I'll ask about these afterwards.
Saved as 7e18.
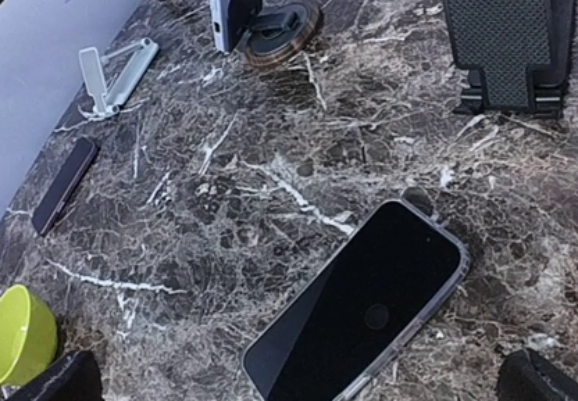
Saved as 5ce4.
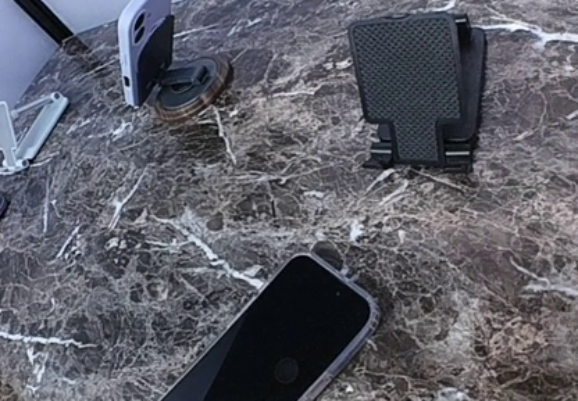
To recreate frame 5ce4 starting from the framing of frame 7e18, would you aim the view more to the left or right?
right
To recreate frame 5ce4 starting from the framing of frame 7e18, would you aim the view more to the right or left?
right
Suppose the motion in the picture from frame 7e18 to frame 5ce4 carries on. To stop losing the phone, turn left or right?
left
